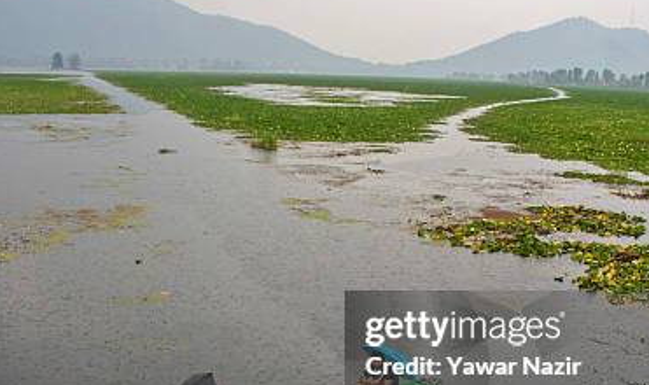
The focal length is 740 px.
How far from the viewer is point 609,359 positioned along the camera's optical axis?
1951cm

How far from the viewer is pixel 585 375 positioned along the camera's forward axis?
1865 cm

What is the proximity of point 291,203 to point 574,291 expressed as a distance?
15.8 m

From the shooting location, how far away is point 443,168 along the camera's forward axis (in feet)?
170

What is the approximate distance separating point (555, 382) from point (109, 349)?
1103 cm

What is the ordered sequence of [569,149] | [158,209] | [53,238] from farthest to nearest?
[569,149], [158,209], [53,238]

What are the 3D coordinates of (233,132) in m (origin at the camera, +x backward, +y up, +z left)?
(-69.44, 5.68, 8.60)

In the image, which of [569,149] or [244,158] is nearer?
[244,158]

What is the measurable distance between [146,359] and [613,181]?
38.0 metres

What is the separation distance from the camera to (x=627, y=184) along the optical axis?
47.1 metres

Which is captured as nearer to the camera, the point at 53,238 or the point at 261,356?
the point at 261,356

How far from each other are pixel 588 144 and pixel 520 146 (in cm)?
597

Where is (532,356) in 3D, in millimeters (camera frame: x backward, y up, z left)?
(-20014, -4351, -5483)

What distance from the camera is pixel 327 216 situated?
1352 inches

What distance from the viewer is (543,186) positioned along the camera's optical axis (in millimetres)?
45159

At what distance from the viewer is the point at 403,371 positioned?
1644cm

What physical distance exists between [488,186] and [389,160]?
11889mm

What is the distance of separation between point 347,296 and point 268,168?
83.2 feet

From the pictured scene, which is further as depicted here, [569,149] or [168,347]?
[569,149]

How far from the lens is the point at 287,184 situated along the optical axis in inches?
1661

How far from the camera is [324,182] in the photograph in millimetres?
43525

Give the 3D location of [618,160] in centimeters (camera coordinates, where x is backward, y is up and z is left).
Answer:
(-5799, 233, -2180)

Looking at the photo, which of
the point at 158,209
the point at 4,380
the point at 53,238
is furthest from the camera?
the point at 158,209
